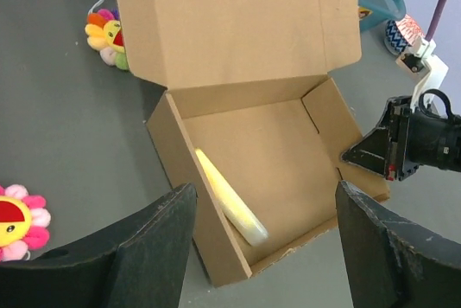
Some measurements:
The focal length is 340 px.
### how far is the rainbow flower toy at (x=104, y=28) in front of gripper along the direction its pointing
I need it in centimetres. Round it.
Around 24 cm to go.

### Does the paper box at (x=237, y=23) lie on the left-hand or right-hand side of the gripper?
Should be left.

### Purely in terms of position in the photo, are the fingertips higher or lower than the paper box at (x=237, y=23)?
In the photo, the fingertips appear lower than the paper box at (x=237, y=23).

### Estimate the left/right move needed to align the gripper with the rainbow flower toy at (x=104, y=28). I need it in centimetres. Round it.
17 cm left, roughly.

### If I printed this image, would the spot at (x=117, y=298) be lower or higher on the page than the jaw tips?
In the image, the spot at (x=117, y=298) appears lower than the jaw tips.

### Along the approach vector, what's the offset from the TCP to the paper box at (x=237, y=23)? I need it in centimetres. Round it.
23 cm ahead.

